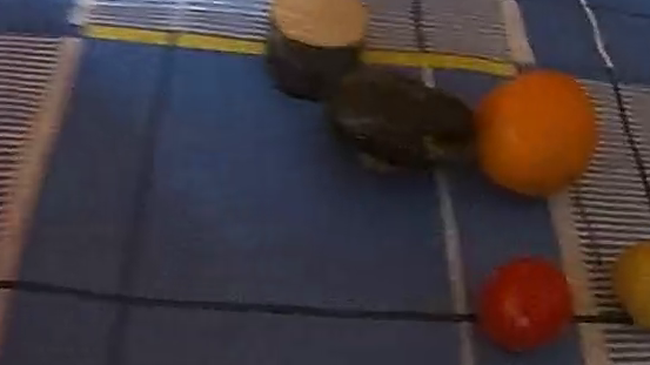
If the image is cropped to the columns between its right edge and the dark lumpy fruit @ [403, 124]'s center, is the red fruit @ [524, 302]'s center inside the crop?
yes
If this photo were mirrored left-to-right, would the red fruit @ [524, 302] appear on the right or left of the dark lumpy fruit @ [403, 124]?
left
